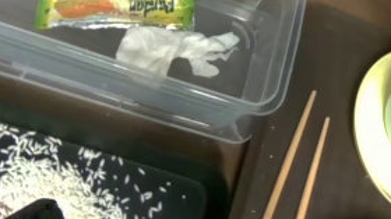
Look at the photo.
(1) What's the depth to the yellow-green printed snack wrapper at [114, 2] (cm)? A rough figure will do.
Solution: 42
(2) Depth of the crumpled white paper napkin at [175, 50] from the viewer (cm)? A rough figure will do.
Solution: 40
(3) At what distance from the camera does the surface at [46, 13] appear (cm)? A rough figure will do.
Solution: 40
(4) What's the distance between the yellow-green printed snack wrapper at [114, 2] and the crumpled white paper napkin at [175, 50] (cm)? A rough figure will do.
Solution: 8
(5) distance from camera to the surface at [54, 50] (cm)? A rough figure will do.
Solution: 33
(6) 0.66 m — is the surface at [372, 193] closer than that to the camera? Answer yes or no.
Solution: yes
